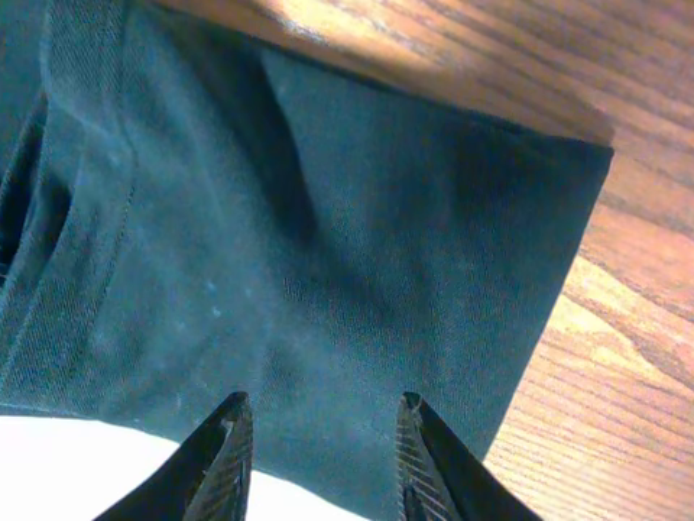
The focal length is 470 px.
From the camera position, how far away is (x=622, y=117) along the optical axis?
0.523ft

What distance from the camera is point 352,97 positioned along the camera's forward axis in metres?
0.145

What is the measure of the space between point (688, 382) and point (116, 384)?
8.31 inches

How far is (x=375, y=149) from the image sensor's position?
146 millimetres

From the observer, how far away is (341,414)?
6.65 inches

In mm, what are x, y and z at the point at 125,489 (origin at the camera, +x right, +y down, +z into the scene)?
(-103, 106, 212)

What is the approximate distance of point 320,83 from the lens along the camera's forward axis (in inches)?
5.70

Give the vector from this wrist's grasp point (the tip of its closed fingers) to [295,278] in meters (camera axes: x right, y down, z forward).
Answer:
(-0.011, -0.029, 0.049)

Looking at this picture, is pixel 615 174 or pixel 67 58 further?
pixel 615 174

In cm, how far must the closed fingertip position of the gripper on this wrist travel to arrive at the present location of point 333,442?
8.8

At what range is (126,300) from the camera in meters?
0.155

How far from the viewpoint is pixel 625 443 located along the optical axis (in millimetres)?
189

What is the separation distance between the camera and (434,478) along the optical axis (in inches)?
2.62

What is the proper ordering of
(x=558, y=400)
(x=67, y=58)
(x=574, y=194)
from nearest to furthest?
(x=67, y=58) → (x=574, y=194) → (x=558, y=400)

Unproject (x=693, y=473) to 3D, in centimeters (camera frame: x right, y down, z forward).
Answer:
(13.6, 8.4, 19.0)

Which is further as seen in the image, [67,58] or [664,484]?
[664,484]

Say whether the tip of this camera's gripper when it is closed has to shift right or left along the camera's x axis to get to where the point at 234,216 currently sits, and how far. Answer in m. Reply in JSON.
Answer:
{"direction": "left", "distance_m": 0.029}

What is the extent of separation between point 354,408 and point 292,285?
5.3cm

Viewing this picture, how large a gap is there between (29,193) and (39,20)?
2.29 inches

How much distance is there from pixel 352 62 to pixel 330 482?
6.25 inches

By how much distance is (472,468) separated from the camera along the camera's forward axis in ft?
0.215

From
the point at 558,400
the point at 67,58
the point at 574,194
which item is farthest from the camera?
the point at 558,400

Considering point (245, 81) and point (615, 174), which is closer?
point (245, 81)

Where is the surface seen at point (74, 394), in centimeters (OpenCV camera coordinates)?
(-9.6, 4.7, 15.9)

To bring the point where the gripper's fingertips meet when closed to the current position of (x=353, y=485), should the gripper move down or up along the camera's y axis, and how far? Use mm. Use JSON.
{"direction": "down", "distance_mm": 55}

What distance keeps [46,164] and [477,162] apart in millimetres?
138

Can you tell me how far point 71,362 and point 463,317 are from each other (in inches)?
5.21
